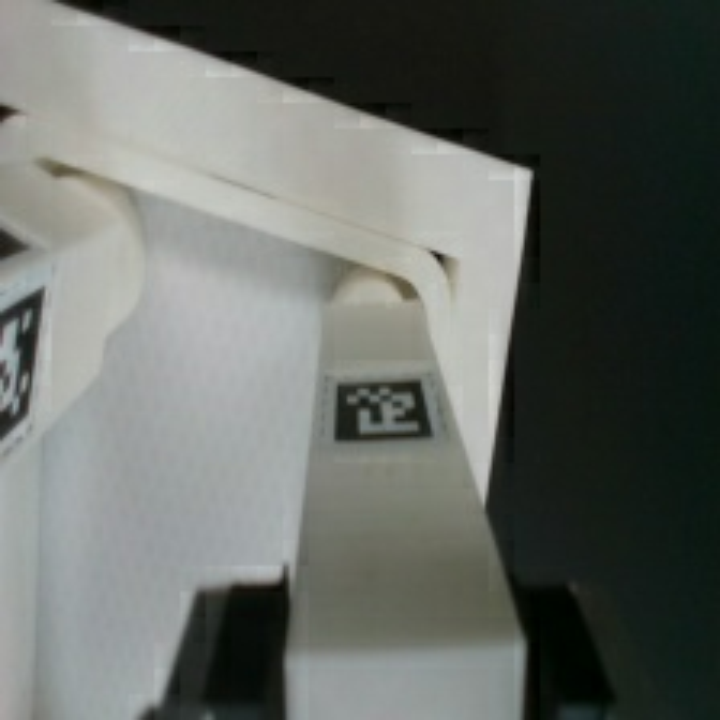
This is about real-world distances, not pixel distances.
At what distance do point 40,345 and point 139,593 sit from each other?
0.337 feet

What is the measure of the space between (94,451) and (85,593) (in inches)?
1.41

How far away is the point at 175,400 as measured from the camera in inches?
7.88

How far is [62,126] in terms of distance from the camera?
0.161 metres

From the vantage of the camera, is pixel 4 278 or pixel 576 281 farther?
pixel 576 281

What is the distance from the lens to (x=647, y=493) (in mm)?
216

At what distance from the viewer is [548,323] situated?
20.4cm

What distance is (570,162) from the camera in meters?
0.195

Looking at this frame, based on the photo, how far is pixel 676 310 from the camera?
205mm

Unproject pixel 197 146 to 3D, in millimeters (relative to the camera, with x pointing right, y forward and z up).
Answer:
(-53, 162, 37)

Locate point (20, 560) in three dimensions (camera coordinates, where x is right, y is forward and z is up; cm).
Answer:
(-13.3, 19.7, -4.5)

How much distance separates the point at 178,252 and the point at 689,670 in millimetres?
242

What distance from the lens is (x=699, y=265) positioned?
0.203 meters

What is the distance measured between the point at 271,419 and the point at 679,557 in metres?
0.178

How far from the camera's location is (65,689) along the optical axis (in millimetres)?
216

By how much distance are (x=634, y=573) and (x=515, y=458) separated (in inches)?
2.45

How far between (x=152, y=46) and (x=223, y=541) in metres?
0.110

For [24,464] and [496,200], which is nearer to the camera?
[496,200]

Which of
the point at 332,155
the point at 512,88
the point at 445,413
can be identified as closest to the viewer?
the point at 445,413

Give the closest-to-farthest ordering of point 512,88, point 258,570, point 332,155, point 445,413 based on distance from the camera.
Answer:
point 445,413 < point 332,155 < point 512,88 < point 258,570

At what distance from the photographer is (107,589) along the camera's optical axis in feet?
0.689

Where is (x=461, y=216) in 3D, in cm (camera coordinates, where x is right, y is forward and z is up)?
(3.2, 16.8, 2.6)

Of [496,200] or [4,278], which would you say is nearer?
[4,278]
